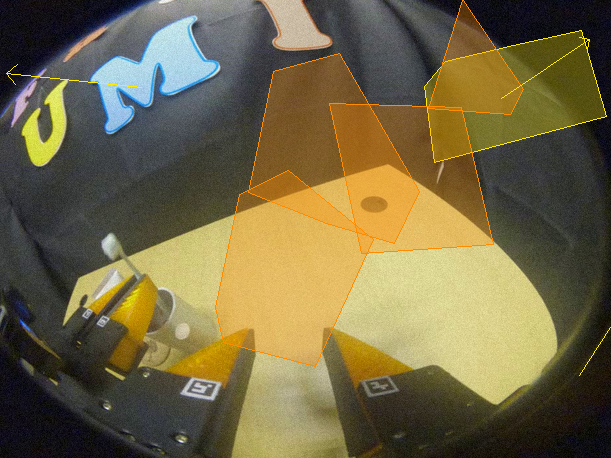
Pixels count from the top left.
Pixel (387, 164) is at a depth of 557 mm.
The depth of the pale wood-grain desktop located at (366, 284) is 266 mm.
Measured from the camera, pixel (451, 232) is 298 mm away.
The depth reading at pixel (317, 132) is 470 mm.
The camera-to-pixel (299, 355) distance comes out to 203 mm.
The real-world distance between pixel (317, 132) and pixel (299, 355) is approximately 507 mm.
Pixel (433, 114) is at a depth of 476 mm.
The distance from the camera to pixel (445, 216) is 328 mm.
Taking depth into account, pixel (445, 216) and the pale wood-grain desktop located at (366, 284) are 215 mm apart.
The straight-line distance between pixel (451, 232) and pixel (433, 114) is 467 mm.
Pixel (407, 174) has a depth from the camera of 586 mm.
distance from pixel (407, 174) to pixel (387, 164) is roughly 84 mm
